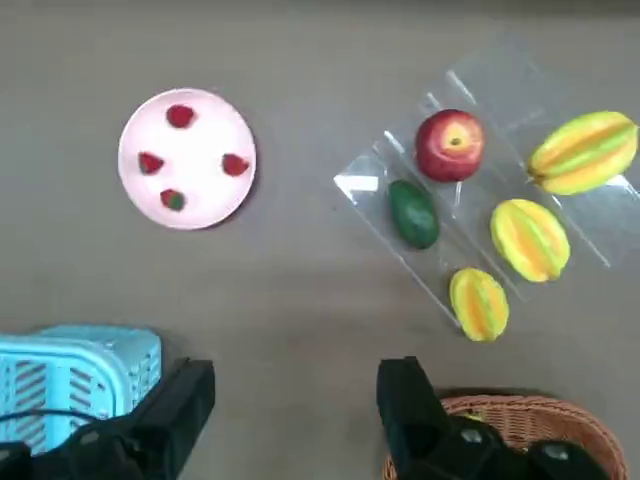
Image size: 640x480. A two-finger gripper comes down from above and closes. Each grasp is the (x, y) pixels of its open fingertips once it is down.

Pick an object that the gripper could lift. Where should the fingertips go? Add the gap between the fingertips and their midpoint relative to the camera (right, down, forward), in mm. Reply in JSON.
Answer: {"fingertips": [[513, 278], [556, 215]], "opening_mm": 90, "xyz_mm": [251, 4, 457]}

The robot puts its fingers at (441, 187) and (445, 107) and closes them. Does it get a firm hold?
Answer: Yes

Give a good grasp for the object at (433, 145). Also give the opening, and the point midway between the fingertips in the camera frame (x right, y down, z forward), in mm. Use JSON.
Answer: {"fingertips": [[429, 112], [462, 184]], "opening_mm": 90, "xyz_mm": [140, -108, 440]}

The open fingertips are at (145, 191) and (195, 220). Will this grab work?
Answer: No

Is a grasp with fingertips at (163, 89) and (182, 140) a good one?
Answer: Yes

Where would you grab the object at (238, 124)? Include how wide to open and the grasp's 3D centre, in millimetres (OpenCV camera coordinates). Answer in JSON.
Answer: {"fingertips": [[158, 91], [185, 139]], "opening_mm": 79, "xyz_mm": [-222, -188, 564]}

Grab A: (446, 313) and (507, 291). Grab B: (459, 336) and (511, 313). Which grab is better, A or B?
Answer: B

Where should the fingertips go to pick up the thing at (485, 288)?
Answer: [[446, 300], [508, 301]]

